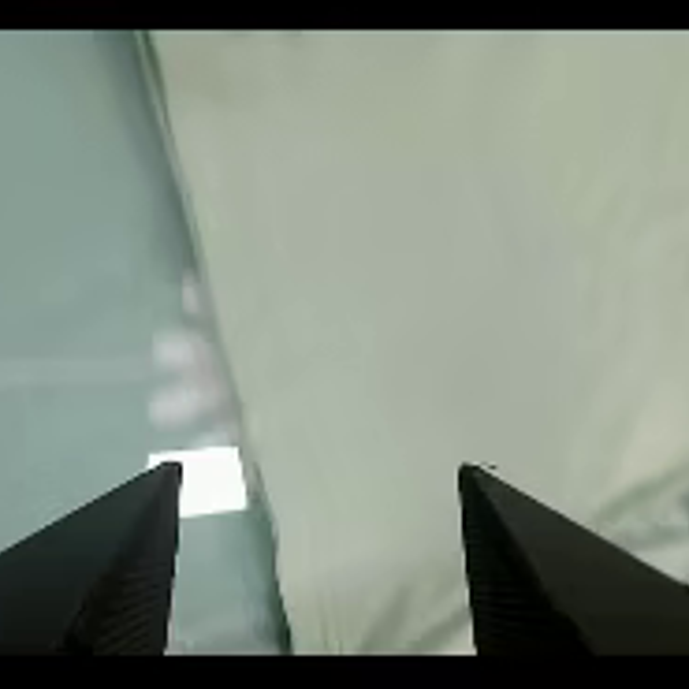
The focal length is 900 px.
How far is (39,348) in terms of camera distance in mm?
245

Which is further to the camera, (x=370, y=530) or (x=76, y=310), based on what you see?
(x=370, y=530)

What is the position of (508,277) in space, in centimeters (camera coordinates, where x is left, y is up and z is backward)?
(-6.2, 2.5, -33.9)

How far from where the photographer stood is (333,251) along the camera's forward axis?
28.9 cm

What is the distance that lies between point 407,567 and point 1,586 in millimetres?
309

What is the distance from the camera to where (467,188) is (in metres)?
0.310

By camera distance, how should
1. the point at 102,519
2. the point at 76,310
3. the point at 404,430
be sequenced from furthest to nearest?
the point at 404,430 > the point at 76,310 > the point at 102,519

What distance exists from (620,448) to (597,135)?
0.162 metres

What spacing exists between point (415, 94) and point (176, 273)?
95mm

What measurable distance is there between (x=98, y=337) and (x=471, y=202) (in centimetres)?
13.7

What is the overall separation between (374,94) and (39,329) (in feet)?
0.400

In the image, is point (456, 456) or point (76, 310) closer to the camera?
point (76, 310)

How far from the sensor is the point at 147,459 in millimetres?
279

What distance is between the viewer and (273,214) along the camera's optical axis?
27.1cm

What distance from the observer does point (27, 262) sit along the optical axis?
0.235 metres

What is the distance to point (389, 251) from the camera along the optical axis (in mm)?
301

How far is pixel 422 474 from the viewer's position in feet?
1.163

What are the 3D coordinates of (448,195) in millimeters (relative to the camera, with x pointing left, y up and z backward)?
(-36, 51, -307)

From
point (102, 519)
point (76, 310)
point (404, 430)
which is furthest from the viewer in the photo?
point (404, 430)

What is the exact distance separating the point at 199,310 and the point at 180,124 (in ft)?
0.182

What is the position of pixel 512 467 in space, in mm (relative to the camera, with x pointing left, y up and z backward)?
(-72, -53, -385)

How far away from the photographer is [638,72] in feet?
1.104

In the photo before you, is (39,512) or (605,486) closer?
(39,512)
